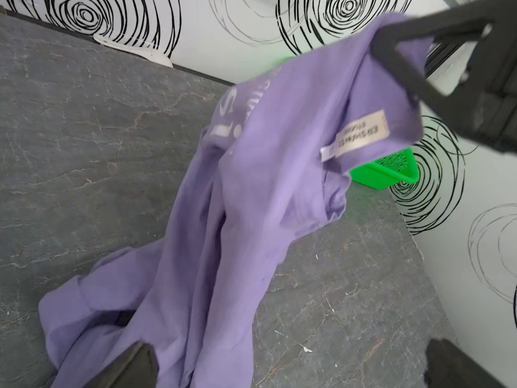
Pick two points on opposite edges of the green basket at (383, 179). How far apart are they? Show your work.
True size: about 14.9 cm
Opposite edges: (362, 184), (416, 163)
Apparent size = sqrt((416 - 362)^2 + (184 - 163)^2) = 58 px
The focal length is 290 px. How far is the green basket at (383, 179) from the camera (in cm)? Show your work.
Depth = focal length * true size / apparent size = 290 * 14.9 / 58 = 74.5 cm
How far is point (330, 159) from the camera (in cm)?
20.6
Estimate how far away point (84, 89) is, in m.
0.442
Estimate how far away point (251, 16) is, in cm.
58.8
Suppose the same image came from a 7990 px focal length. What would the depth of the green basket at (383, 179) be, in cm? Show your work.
Depth = focal length * true size / apparent size = 7990 * 14.9 / 58 = 2052.6 cm
